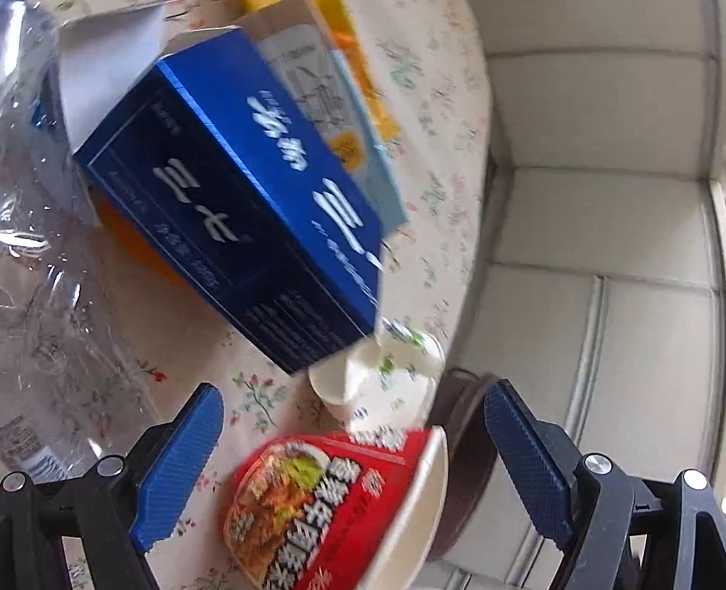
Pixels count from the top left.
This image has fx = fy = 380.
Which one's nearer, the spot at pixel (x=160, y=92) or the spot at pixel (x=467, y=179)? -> spot at pixel (x=160, y=92)
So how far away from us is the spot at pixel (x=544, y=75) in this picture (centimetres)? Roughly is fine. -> 79
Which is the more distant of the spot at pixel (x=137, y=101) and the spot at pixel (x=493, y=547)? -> spot at pixel (x=493, y=547)
